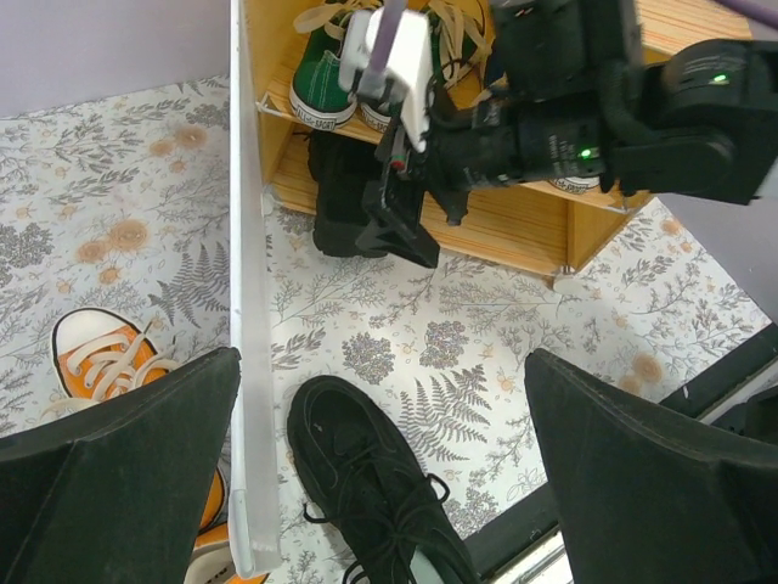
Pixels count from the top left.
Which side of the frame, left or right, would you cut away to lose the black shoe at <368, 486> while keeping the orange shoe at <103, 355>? Right.
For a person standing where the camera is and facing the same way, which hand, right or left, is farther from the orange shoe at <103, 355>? Right.
